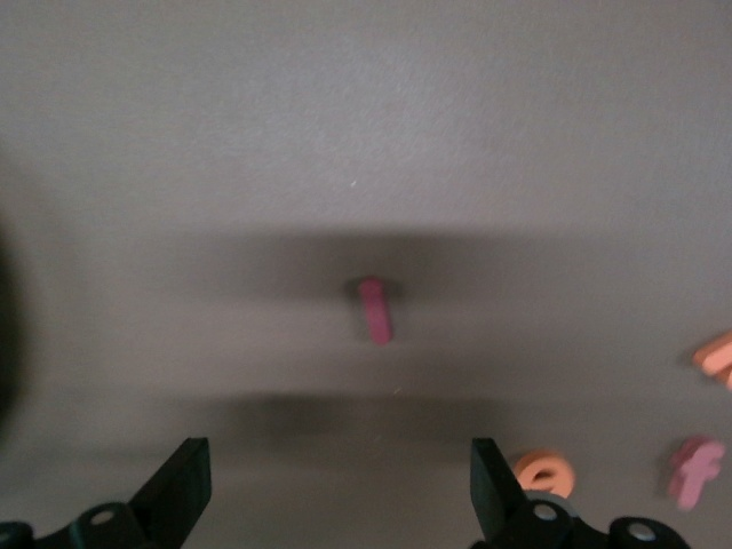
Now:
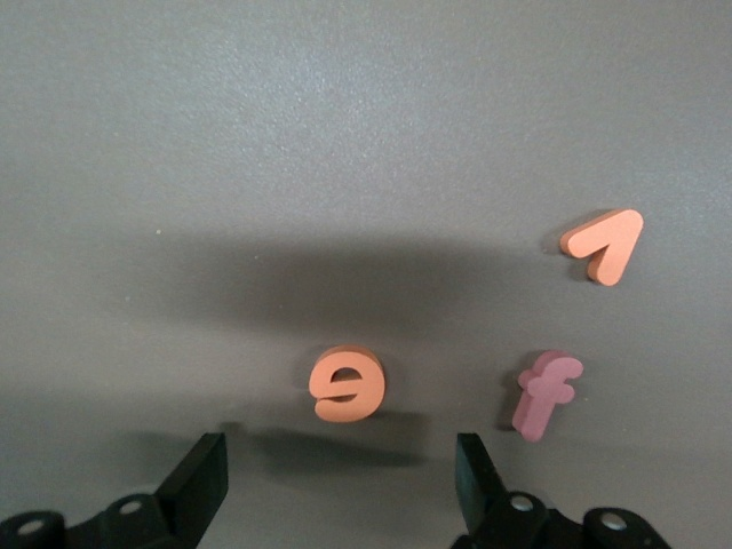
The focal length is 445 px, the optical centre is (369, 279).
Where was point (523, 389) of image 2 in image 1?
[675, 467]
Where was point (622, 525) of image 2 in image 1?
on the gripper
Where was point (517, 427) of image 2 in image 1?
[673, 497]
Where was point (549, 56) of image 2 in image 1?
[675, 232]
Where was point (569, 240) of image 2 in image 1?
[703, 361]
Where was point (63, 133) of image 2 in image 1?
[332, 331]
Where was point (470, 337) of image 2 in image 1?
[630, 433]
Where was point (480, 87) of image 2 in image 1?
[625, 260]
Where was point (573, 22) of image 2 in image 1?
[691, 206]
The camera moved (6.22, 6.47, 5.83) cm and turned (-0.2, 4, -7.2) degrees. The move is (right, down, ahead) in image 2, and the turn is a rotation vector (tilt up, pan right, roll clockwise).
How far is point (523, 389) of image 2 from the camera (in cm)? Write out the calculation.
In image 1: (675, 467)
Lens distortion: small
With the camera's turn undone = (675, 467) rotated by (0.2, -4, 7.2) degrees = (607, 491)
Parallax in y = 491 - 389 = 102 px
Pixels from centre = 491 - 279 = 212 px
Depth = (focal length * move down - pixels from centre * move ahead) / parallax = (445 * 6.47 - 212 * 5.83) / 102 = (2879.15 - 1235.96) / 102 = 1643.19 / 102 = 16.1 cm
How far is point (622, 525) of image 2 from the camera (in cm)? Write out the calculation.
In image 1: it moves with the camera, so can't triangulate
Depth ≈ 9.6 cm
